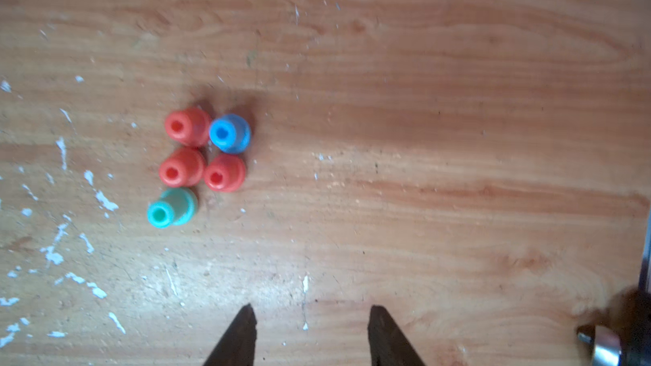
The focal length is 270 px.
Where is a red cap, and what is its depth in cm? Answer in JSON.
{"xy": [180, 172], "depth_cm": 17.0}
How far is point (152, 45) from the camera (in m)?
0.196
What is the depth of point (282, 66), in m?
0.204
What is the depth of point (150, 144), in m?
0.202
